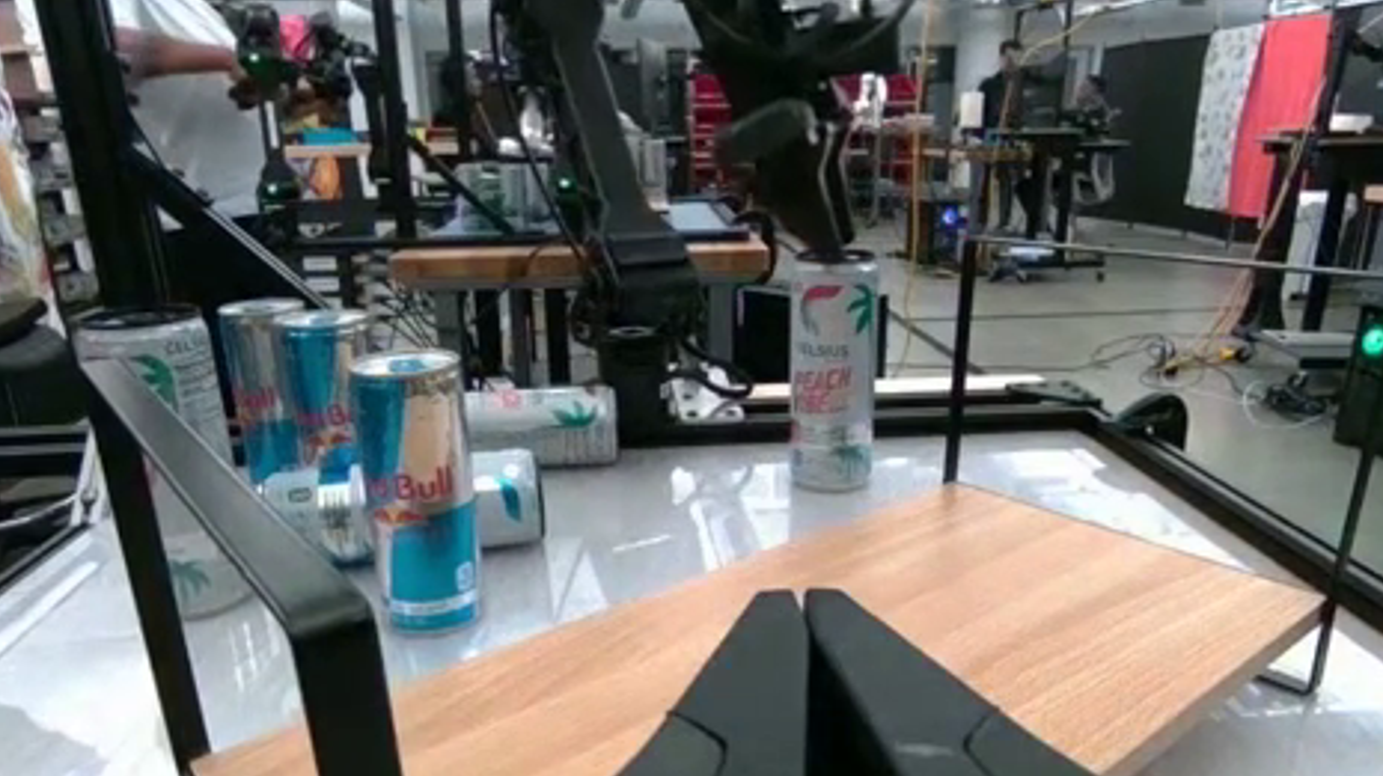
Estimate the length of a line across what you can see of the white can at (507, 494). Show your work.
Physical size ≈ 5.6 cm
Edge pixels: (503, 450), (513, 541)
Size in pixels = √((513 − 503)² + (541 − 450)²) = 92 px
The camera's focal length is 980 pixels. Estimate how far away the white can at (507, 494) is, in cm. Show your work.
Distance from the camera = focal length × physical size / size in pixels = 980 × 5.6 / 92 = 59.7 cm
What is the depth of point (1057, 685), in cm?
33.3
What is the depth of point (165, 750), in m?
0.38
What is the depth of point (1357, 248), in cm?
356.0
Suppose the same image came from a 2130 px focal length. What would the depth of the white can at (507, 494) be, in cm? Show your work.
Distance from the camera = focal length × physical size / size in pixels = 2130 × 5.6 / 92 = 129.7 cm
